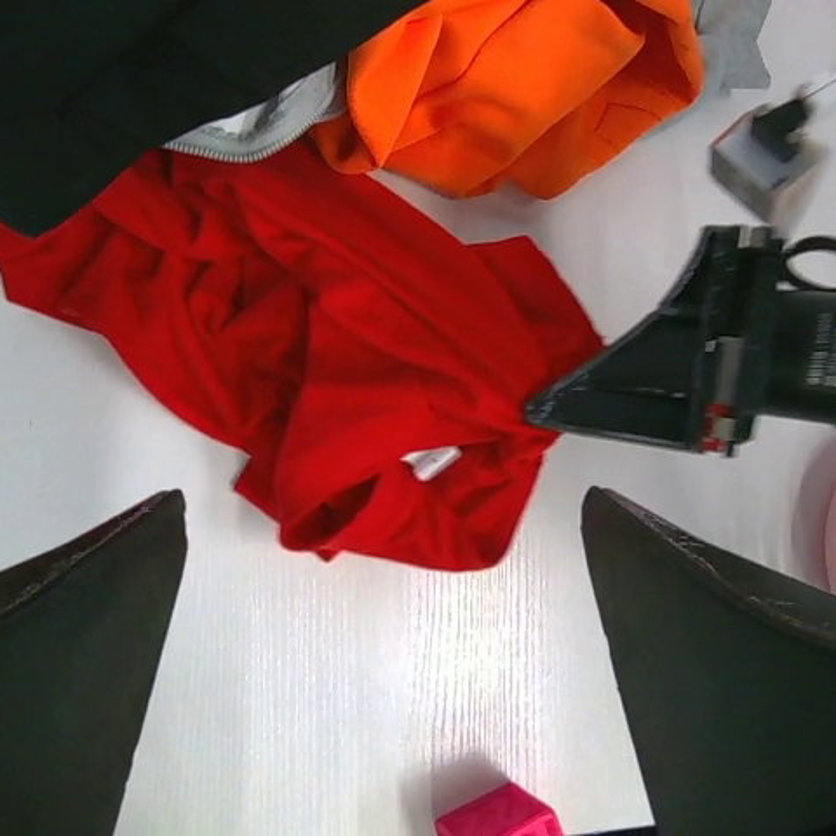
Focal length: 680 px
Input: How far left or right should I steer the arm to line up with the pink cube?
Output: 6.5 centimetres to the right
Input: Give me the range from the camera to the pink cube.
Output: 36.8 centimetres
